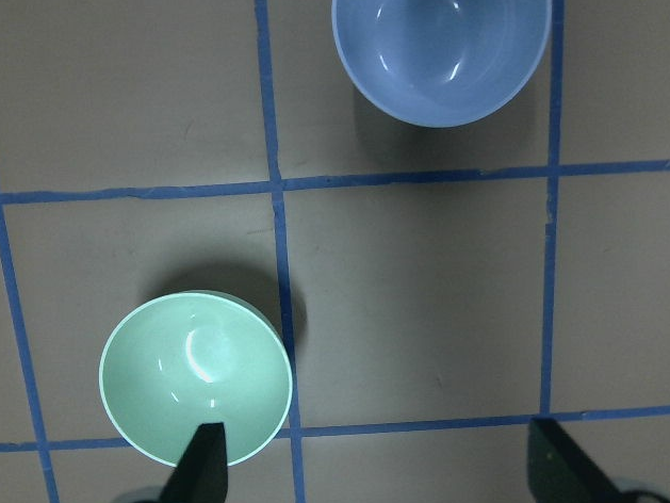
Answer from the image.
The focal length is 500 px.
Pixel (58, 261) appears at a camera distance of 45cm.
Of pixel (576, 294) and pixel (50, 29), the camera is closer to pixel (50, 29).
The depth of pixel (240, 263) is 45cm.
From the lens, pixel (439, 296) is about 46cm away.
